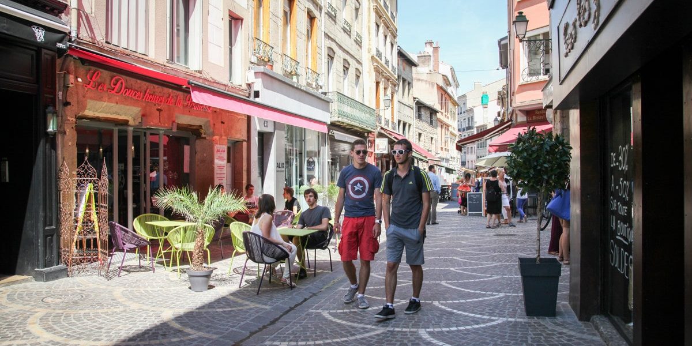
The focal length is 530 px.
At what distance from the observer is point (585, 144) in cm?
509

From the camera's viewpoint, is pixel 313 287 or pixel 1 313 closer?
pixel 1 313

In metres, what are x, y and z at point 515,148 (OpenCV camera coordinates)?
(1.80, -0.26, 5.64)

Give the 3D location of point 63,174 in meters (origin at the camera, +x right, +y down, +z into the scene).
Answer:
(-3.99, 0.02, 7.51)

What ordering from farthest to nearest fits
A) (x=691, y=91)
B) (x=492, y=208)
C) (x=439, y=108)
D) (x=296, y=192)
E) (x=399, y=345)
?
(x=439, y=108), (x=296, y=192), (x=492, y=208), (x=399, y=345), (x=691, y=91)

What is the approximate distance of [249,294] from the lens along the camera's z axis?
6590 mm

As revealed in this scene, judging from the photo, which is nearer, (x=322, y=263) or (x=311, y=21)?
(x=322, y=263)

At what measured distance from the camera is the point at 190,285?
6848 mm

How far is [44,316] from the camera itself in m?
5.49

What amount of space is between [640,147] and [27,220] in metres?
7.32

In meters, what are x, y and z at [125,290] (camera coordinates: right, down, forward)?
(-2.80, 1.49, 6.76)

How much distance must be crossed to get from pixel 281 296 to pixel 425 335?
88.7 inches

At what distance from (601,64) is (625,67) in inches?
7.0

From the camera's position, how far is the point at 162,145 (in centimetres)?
1161

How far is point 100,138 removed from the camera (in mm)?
9891

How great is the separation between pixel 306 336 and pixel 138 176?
24.1 feet

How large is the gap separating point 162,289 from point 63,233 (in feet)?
5.96

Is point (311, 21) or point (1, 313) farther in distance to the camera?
point (311, 21)

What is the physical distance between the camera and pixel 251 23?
13.8 m

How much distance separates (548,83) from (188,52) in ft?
24.4

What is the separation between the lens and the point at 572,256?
5383 millimetres

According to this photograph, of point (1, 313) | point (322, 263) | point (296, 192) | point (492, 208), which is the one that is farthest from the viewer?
point (296, 192)

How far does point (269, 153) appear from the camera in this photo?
15.6 meters
